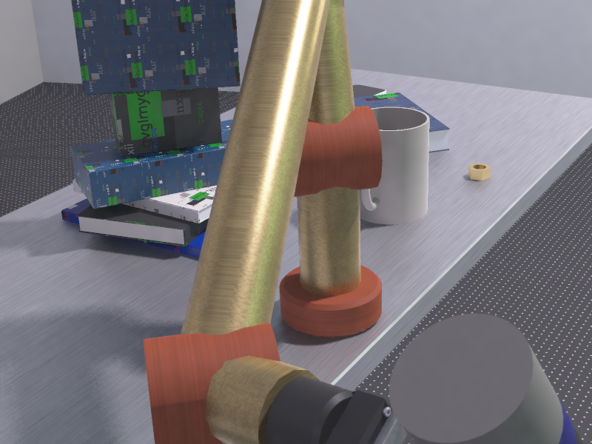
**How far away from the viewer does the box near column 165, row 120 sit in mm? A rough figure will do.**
1067

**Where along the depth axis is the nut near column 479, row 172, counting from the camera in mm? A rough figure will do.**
1203

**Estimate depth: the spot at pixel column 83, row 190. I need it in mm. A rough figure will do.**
1085

